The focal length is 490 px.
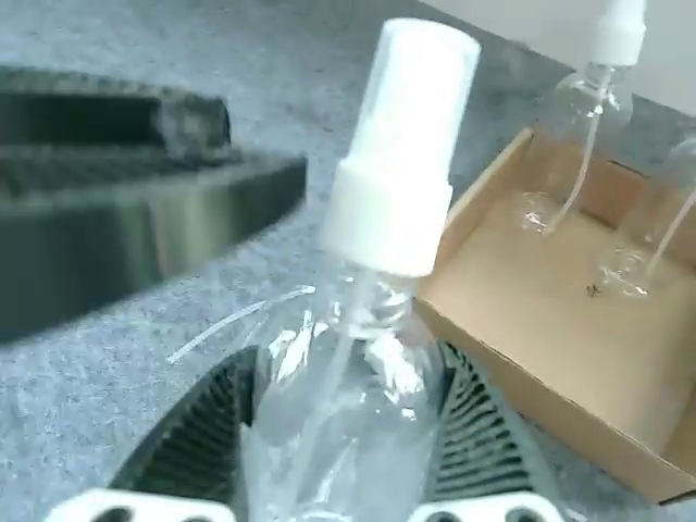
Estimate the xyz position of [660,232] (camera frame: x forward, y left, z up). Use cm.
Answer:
(26.7, -16.3, 1.6)

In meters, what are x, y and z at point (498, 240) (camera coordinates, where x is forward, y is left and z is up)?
(0.301, -0.085, 0.013)

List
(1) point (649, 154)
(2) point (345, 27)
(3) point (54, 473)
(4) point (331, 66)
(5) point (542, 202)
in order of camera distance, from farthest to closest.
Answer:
(2) point (345, 27) → (4) point (331, 66) → (1) point (649, 154) → (5) point (542, 202) → (3) point (54, 473)

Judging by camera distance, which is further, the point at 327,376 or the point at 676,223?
the point at 676,223

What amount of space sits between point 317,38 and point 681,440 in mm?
395

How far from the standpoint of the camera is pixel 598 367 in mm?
254

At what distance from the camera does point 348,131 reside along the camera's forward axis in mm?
361

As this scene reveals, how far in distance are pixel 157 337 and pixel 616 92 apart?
0.260 m

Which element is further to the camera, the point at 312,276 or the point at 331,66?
the point at 331,66

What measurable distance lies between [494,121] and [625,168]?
114mm

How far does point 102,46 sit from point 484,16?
13.16 inches

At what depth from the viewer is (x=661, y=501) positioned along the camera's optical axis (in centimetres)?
21.3

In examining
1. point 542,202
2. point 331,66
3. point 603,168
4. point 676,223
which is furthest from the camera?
point 331,66

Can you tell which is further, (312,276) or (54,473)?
(312,276)

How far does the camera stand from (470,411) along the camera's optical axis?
98mm

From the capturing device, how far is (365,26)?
448mm

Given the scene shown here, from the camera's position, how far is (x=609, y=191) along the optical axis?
30.0 centimetres

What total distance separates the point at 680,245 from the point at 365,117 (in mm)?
268

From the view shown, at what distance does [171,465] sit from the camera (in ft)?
0.260

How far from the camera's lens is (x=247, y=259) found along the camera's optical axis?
288 mm

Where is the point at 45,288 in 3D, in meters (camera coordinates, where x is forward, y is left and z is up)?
(0.062, 0.039, -0.003)

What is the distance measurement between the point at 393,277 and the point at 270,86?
341 mm

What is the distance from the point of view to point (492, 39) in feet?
1.455
